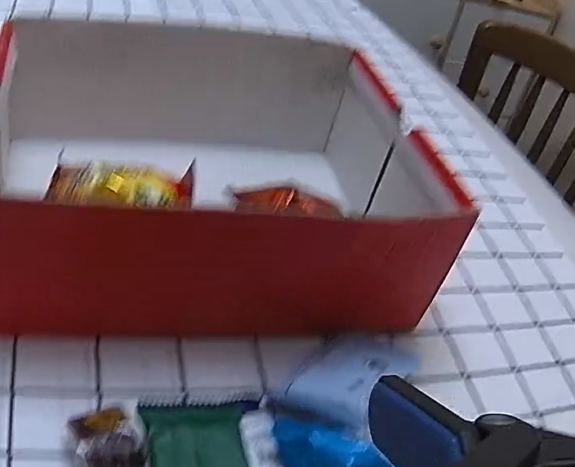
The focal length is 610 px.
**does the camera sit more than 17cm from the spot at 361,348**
Yes

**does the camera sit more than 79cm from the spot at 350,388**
No

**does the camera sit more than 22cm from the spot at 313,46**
Yes

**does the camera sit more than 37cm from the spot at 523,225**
Yes

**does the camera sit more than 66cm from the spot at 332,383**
No

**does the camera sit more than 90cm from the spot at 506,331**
No

